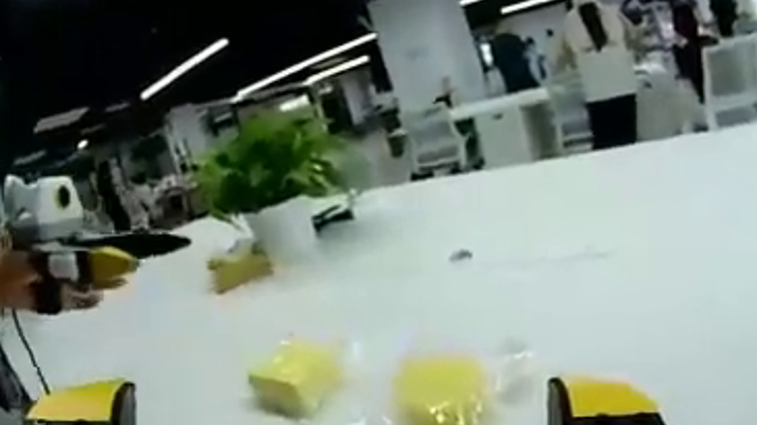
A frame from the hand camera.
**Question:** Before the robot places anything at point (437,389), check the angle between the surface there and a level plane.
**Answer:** around 9°

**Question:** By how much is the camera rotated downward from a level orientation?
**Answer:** around 14°

